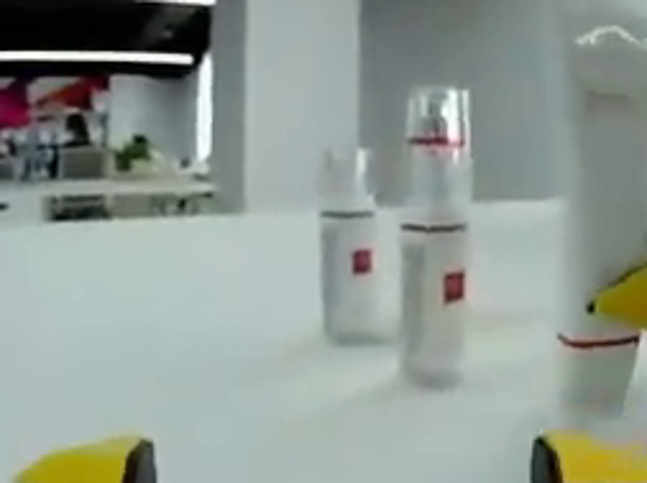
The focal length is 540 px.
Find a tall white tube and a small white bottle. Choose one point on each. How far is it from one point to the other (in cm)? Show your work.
Tall white tube: pixel (607, 62), depth ≈ 19.9 cm
Small white bottle: pixel (438, 111), depth ≈ 38.1 cm
Offset in the image plane ≈ 3.7 cm
Depth offset = 38.1 − 19.9 = 18.2 cm
Distance = √(offset in the image plane² + depth offset²) = √(3.7² + 18.2²) = 18.6 cm
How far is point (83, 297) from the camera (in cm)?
43.0
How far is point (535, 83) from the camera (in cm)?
278.7
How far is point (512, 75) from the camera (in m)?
2.92
